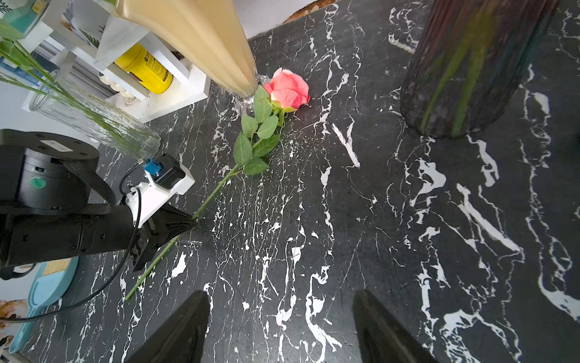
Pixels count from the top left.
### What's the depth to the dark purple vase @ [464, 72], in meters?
~0.175 m

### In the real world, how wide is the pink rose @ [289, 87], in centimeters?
~6.0 cm

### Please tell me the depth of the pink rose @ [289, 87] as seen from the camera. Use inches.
~12.8 in

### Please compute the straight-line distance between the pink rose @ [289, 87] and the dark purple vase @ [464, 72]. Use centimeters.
~21.7 cm

